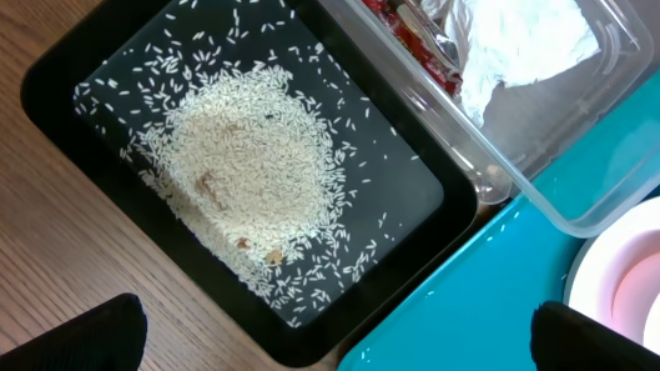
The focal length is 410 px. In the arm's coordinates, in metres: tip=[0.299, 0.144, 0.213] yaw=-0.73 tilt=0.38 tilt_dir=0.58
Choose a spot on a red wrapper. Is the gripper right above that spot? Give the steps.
Red wrapper: pixel (392, 10)
Spot straight below the gripper: (310, 193)
Offset right in the image: about 0.051 m
Offset up in the image: about 0.124 m
Image right, in the arm's axes = (cos(yaw), sin(yaw)) = (cos(-0.73), sin(-0.73)) = (0.745, -0.667)
Image up, in the arm's axes = (-sin(yaw), cos(yaw)) = (0.667, 0.745)
Move = offset right * image right + offset up * image up = 0.051 * (0.745, -0.667) + 0.124 * (0.667, 0.745) = (0.121, 0.058) m
Target = tip + move = (0.299, 0.144) + (0.121, 0.058) = (0.420, 0.202) m
Distance to move = sqrt(0.121^2 + 0.058^2) = 0.134 m
Lined up (within 0.02 m)? 0.134 >= 0.02, so no
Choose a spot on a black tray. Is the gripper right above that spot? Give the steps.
Black tray: pixel (65, 60)
Spot straight below the gripper: (310, 193)
Offset right in the image: about -0.163 m
Offset up in the image: about 0.092 m
Image right, in the arm's axes = (cos(yaw), sin(yaw)) = (cos(-0.73), sin(-0.73)) = (0.745, -0.667)
Image up, in the arm's axes = (-sin(yaw), cos(yaw)) = (0.667, 0.745)
Move = offset right * image right + offset up * image up = -0.163 * (0.745, -0.667) + 0.092 * (0.667, 0.745) = (-0.060, 0.177) m
Target = tip + move = (0.299, 0.144) + (-0.060, 0.177) = (0.239, 0.321) m
Distance to move = sqrt((-0.060)^2 + 0.177^2) = 0.187 m
Lined up (within 0.02 m)? 0.187 >= 0.02, so no
